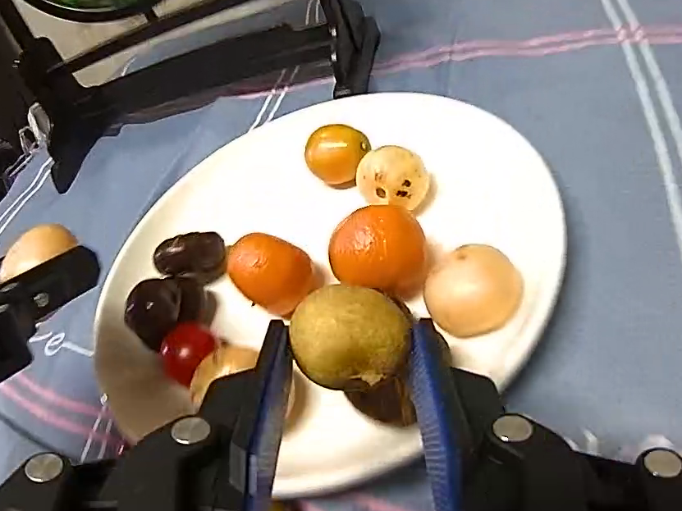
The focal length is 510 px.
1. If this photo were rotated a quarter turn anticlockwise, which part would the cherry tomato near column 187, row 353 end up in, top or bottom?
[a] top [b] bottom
b
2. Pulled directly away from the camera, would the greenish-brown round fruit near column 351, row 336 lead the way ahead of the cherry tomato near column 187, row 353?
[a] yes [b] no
b
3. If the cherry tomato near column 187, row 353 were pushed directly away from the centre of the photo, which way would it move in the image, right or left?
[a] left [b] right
a
